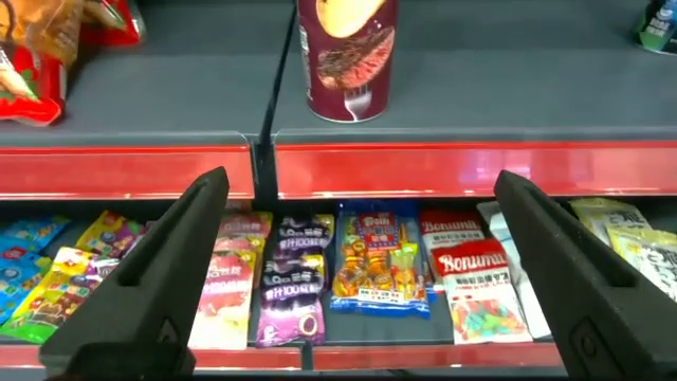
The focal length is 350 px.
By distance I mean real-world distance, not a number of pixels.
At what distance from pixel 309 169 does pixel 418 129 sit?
0.274 ft

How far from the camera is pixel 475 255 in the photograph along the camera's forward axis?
595mm

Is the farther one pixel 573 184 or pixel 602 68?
pixel 602 68

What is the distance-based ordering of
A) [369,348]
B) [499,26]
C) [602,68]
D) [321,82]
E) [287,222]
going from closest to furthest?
[321,82] < [602,68] < [499,26] < [369,348] < [287,222]

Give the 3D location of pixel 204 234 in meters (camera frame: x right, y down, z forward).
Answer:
(-0.039, 0.011, 0.102)

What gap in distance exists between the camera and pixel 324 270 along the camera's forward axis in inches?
24.12

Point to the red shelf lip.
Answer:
[444, 168]

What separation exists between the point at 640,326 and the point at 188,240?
0.102m

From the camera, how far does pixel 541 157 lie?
24.6 cm

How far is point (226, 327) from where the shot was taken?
0.556 metres

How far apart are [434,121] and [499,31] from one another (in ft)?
0.649

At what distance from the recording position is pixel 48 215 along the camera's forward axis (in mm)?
719

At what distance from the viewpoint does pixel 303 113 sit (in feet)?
0.874

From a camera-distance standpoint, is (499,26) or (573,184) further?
(499,26)

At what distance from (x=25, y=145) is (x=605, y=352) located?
344 mm

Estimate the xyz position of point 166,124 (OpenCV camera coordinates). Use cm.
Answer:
(-12.8, -5.5, 26.0)

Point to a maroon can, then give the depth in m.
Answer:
[347, 53], 0.221 m

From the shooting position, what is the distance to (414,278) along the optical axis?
0.583 meters

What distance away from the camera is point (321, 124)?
25.6 cm
